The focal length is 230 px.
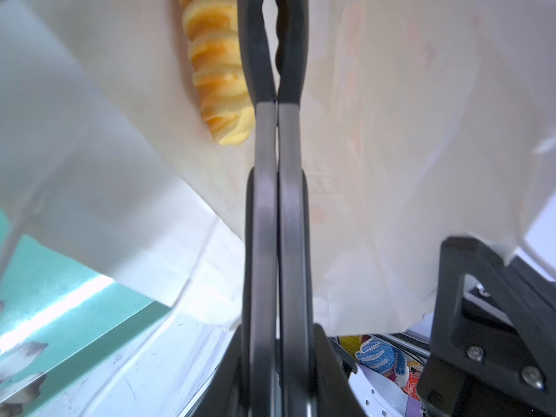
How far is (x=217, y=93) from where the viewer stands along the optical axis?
15.2 centimetres

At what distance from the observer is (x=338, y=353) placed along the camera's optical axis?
0.34 meters

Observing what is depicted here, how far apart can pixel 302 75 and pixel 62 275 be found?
0.22 m

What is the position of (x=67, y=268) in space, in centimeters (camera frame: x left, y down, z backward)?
(16.3, 4.4, -18.5)

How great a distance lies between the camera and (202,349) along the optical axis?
313 mm

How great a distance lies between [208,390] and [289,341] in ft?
0.08

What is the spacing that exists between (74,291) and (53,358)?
4.9 cm

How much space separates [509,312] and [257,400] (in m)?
0.11

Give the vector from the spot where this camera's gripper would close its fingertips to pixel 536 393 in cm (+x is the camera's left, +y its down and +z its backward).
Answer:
(-11.3, 2.6, -0.8)

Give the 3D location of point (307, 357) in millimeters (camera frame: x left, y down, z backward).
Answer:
(-8, 39, -66)

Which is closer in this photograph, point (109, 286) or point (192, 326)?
point (109, 286)

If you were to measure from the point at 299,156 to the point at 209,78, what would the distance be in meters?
0.10

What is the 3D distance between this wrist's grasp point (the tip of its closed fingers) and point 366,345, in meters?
0.72

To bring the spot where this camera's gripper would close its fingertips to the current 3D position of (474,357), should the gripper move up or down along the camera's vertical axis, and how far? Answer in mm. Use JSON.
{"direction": "down", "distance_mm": 23}

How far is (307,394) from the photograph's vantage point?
0.209 ft

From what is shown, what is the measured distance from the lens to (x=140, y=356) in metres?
0.25

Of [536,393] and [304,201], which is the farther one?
[536,393]

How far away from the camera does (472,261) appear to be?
103mm

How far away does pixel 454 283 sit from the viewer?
0.382 ft

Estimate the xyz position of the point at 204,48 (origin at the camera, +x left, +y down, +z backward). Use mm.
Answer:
(44, -91, -142)

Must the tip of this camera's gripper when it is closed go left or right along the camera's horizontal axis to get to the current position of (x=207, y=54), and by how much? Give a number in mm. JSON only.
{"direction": "left", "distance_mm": 44}

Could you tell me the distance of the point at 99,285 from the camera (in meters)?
0.20

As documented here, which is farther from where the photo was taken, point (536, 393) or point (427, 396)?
point (427, 396)

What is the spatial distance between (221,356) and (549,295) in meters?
0.36

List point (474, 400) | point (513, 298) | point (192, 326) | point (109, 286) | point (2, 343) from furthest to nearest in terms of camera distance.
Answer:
1. point (192, 326)
2. point (109, 286)
3. point (2, 343)
4. point (474, 400)
5. point (513, 298)

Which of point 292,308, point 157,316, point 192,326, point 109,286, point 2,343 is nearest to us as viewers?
point 292,308

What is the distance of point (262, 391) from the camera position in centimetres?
6.3
